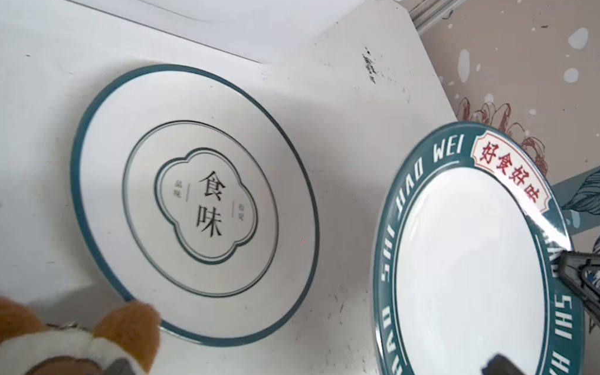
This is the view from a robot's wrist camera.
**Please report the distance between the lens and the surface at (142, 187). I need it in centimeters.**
approx. 24.7 centimeters

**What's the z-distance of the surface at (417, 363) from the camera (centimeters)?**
approx. 19.9 centimeters

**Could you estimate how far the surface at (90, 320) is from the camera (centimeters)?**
approx. 20.3 centimeters

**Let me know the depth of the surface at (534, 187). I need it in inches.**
approx. 10.2 inches

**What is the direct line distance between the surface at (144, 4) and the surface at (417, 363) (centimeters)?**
approx. 26.2 centimeters

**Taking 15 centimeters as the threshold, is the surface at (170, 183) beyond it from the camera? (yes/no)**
yes

